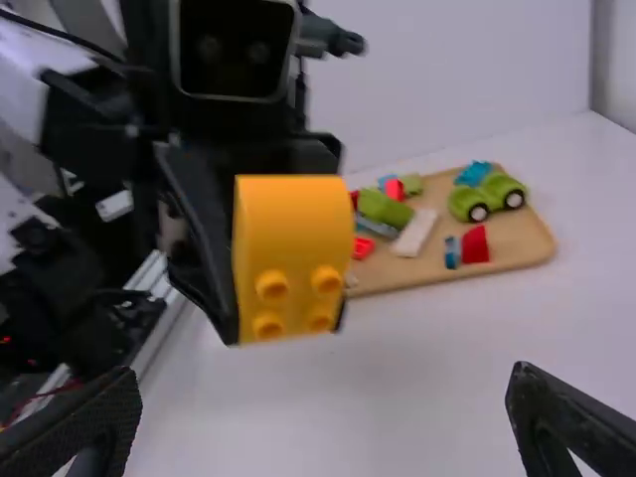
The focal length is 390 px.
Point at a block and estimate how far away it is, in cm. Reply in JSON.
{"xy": [290, 248], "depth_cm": 10.6}
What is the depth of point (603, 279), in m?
0.37
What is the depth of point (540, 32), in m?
0.64
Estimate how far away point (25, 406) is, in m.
0.43
